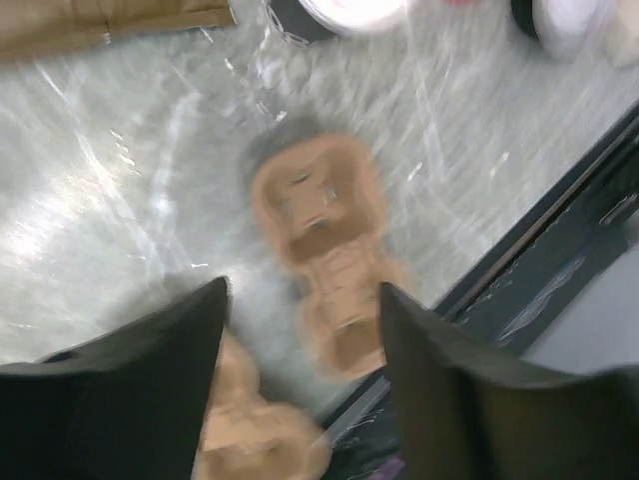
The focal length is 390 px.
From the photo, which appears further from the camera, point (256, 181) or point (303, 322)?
point (303, 322)

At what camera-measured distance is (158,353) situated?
0.286 feet

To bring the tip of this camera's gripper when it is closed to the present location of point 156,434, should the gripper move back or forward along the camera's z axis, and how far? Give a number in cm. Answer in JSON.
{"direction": "back", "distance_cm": 6.3}

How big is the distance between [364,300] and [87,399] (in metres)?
0.30

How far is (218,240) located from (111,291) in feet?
0.30

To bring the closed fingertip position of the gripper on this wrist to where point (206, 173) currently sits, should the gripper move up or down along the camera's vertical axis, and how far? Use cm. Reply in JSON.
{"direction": "up", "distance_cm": 7.4}

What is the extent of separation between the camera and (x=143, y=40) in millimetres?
285

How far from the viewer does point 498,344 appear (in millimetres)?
459

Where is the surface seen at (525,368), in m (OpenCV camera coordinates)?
(0.038, 0.023, 0.070)

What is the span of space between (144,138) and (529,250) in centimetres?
41.9

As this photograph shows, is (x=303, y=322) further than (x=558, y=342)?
No

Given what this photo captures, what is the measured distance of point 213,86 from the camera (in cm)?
30.7

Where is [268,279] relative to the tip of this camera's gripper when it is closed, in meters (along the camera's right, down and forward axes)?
(-0.039, 0.016, 0.204)

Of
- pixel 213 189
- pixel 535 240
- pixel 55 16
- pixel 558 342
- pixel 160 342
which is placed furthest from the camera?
pixel 558 342

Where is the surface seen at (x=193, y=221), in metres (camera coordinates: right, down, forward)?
(-0.103, -0.017, 0.322)

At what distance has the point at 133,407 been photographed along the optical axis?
76 mm

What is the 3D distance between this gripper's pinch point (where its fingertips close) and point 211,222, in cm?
19.9

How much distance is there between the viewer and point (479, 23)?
1.229 ft

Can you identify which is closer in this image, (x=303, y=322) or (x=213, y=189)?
(x=213, y=189)

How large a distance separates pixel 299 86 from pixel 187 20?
0.319 feet

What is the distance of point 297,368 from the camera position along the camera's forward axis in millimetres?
381

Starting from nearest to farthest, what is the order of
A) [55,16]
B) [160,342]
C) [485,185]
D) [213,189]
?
1. [160,342]
2. [55,16]
3. [213,189]
4. [485,185]

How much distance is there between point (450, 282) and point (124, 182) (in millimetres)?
331

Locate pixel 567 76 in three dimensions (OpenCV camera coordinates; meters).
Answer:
(0.273, -0.181, 0.423)

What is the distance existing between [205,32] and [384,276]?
247mm

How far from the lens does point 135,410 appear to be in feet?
0.25

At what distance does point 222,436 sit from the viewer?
1.068ft
